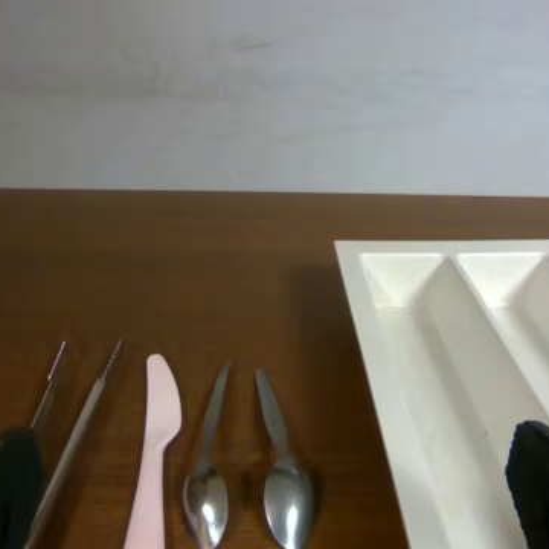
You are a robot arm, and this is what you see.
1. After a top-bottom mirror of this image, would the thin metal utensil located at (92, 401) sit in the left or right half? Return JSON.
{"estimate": "left"}
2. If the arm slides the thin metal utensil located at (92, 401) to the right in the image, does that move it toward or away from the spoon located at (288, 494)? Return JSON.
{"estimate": "toward"}
